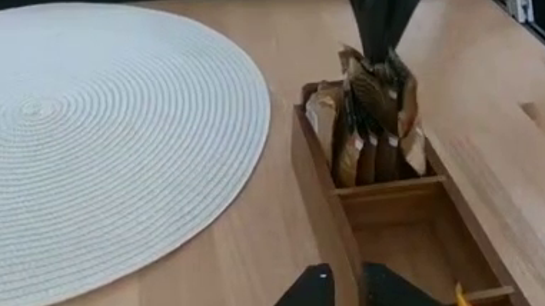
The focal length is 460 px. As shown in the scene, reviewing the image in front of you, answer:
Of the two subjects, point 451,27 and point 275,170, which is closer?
point 275,170

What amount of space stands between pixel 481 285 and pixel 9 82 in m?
0.400

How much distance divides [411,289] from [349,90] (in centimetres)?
20.1

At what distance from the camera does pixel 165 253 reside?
0.928 feet

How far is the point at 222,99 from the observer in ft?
1.319

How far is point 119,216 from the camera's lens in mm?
304

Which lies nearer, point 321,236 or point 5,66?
point 321,236

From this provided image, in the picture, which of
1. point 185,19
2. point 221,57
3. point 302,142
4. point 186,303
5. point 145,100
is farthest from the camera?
point 185,19

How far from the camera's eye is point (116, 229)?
0.973ft

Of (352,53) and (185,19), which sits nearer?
(352,53)

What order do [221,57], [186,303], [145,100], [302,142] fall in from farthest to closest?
[221,57], [145,100], [302,142], [186,303]

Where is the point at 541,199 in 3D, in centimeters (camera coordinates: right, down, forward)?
(19.4, 3.3, 32.2)

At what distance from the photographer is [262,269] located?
276mm

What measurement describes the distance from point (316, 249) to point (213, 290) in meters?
0.069

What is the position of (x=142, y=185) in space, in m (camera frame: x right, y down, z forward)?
(-0.090, 0.023, 0.325)

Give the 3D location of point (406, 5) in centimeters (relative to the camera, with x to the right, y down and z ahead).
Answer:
(7.9, -8.6, 27.5)

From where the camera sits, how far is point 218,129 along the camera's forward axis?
373 millimetres

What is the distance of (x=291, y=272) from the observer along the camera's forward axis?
275mm

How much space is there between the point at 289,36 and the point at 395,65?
230 mm

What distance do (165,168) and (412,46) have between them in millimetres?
289

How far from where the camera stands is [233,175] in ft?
1.097

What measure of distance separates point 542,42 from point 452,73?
0.456 feet

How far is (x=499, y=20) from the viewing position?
1.742ft
